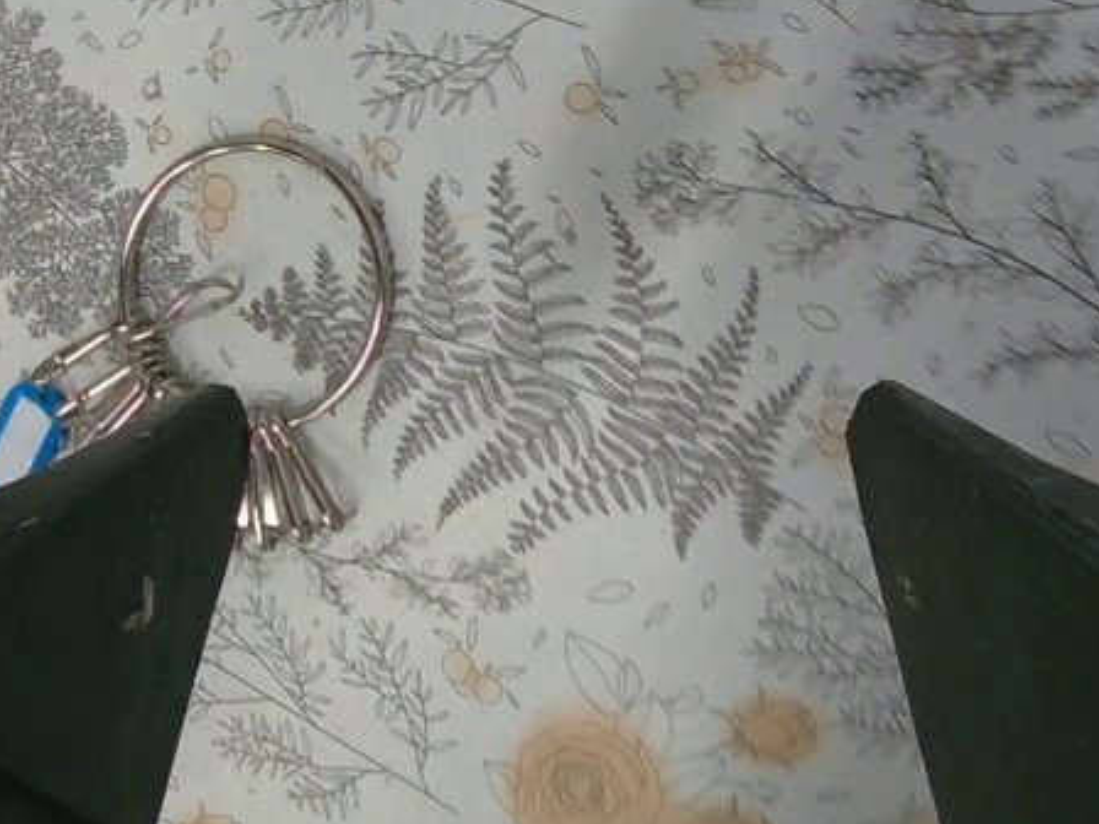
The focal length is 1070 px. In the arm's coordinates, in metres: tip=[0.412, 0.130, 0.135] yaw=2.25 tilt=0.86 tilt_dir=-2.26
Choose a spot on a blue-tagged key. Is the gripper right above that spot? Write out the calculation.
Blue-tagged key: at (13, 437)
Going straight down, the gripper lands at: (666, 326)
Gap right in the picture ≈ -0.197 m
Gap up in the picture ≈ -0.036 m
Picture right, in the arm's axes = (cos(yaw), sin(yaw)) = (cos(2.25), sin(2.25)) = (-0.628, 0.778)
Picture up, in the arm's axes = (-sin(yaw), cos(yaw)) = (-0.778, -0.628)
Move = gap right × picture right + gap up × picture up = -0.197 × (-0.628, 0.778) + (-0.036) × (-0.778, -0.628) = (0.152, -0.131) m
Target = tip + move = (0.412, 0.130) + (0.152, -0.131) = (0.564, -0.001) m
Length of the move = √(0.152² + (-0.131)²) = 0.201 m
Lined up (within 0.02 m)? 0.201 ≥ 0.02, so no
